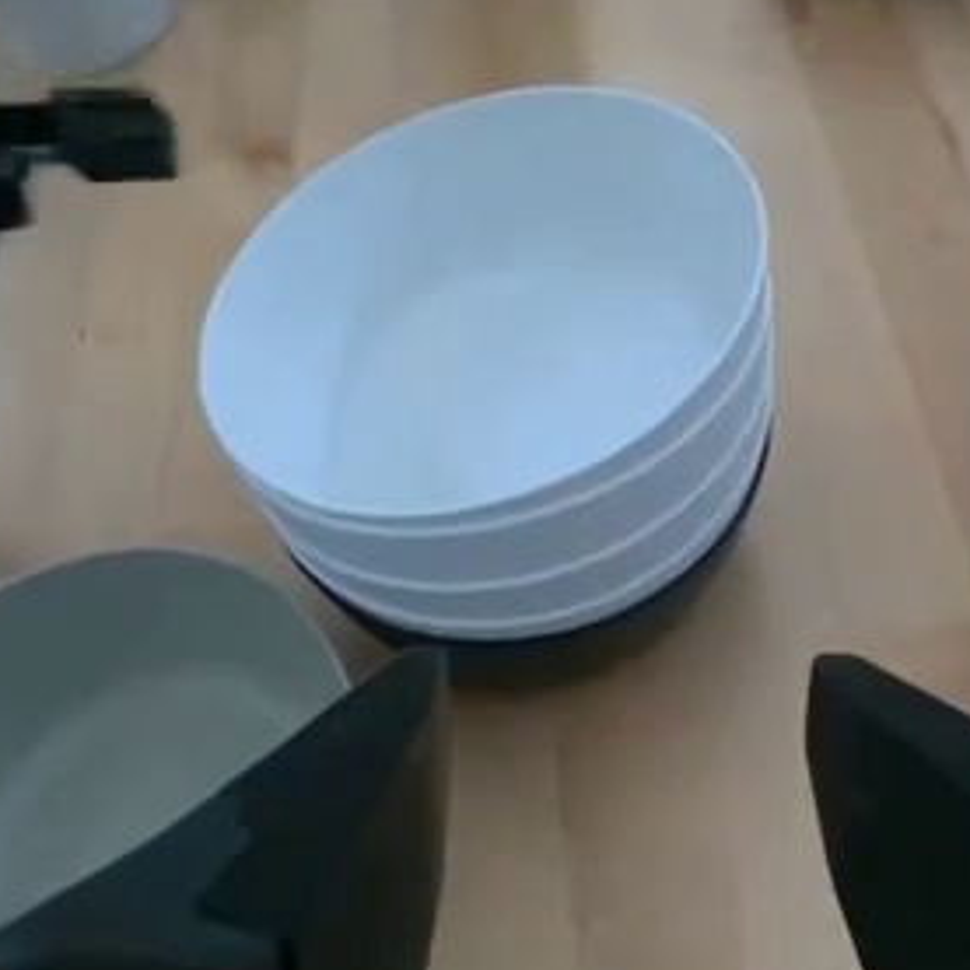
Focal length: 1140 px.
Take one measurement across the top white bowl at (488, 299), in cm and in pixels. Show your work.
True size ≈ 15.7 cm
Opposite edges: (204, 394), (766, 221)
Size in pixels = √((766 − 204)² + (394 − 221)²) = 588 px
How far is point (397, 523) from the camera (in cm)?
27.1
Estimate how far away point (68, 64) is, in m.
0.59
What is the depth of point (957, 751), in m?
0.08
